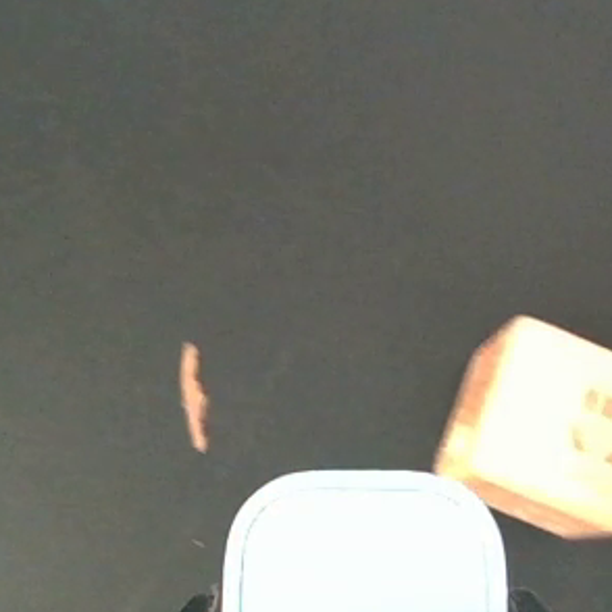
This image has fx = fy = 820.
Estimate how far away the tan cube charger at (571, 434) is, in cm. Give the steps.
True span ≈ 6.4 cm
Endpoints: (535, 525), (605, 349)
Span in pixels = sqrt((605 - 535)^2 + (525 - 349)^2) = 189 px
Depth = focal length * true span / span in pixels = 820 * 6.4 / 189 = 27.8 cm
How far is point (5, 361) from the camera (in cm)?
29.9
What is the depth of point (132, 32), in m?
0.341
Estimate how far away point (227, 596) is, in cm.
8.4
